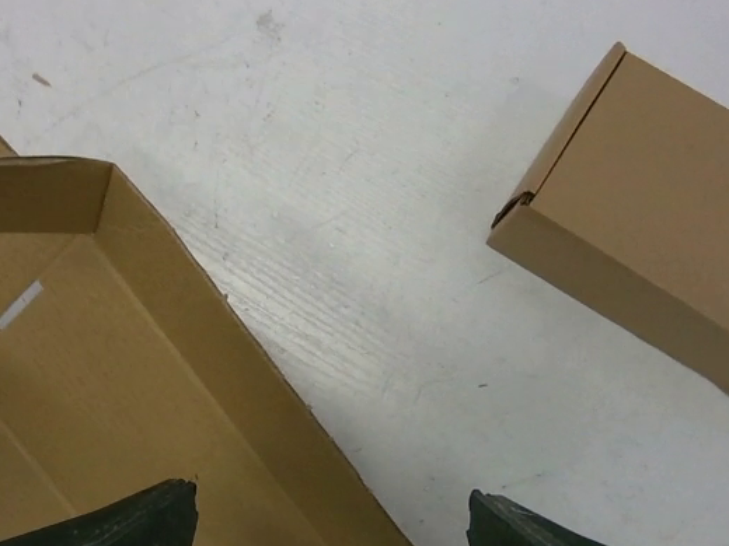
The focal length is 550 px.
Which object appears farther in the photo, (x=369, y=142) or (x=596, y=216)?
(x=369, y=142)

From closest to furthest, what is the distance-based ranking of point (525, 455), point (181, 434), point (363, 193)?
point (181, 434), point (525, 455), point (363, 193)

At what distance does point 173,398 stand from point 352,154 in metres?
0.145

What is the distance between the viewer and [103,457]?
22.9 cm

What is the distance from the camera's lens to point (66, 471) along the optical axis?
0.230 meters

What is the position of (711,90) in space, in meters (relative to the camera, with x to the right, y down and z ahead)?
(0.184, -0.097, 0.302)

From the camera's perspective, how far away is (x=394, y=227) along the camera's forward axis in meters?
0.274

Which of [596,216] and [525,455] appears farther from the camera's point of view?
[525,455]

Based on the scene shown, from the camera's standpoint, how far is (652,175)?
23.4 centimetres

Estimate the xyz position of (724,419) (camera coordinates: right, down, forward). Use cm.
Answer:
(16.8, 6.9, 26.6)

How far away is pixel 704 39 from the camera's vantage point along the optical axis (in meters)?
0.309

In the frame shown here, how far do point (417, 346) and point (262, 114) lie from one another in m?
0.141

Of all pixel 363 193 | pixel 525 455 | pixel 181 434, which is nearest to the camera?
pixel 181 434

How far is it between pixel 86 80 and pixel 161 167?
0.065 m

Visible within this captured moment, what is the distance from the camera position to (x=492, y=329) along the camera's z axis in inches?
10.51

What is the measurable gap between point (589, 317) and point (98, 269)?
22.4 cm

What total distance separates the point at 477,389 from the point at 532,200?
91mm

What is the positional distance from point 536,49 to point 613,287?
0.456 ft

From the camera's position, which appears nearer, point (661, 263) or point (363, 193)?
point (661, 263)

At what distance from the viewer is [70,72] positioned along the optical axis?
0.280 m

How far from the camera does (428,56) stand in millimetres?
295

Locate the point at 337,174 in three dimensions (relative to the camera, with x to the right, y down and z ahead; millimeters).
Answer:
(-14, -50, 278)

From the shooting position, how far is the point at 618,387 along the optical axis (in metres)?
0.266
